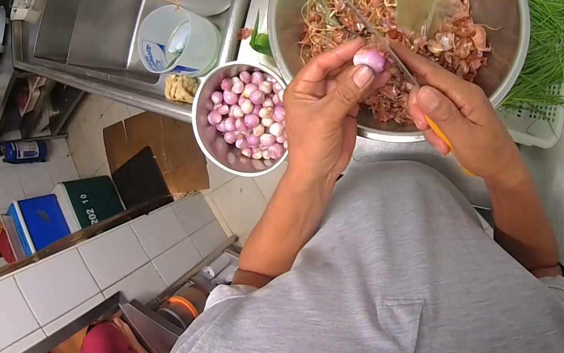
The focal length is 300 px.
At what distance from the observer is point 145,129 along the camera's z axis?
1.745 m

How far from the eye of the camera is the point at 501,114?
1.481ft

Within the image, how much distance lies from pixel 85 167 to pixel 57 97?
0.597 meters

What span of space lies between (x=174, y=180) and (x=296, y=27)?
1492 millimetres

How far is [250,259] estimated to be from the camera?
41.1 centimetres

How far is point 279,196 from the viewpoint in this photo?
0.332 metres

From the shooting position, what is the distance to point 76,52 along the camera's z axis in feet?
2.885

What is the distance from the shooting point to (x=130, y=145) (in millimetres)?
1815

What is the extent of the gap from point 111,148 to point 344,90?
2.072 m

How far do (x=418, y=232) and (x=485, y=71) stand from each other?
9.49 inches

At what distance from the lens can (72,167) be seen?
199.8cm

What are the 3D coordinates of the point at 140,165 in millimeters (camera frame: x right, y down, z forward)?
(-950, -51, 1826)

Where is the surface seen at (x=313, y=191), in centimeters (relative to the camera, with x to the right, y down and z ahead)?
(3.3, 1.6, 31.2)

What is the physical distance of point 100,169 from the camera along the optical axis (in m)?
1.934

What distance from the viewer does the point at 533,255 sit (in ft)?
0.819

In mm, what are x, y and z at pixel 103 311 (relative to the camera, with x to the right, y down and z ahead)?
(-659, 511, 862)

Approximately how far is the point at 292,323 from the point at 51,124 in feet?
8.217

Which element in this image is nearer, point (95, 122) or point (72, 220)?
point (72, 220)

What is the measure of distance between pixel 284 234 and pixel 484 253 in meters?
0.232
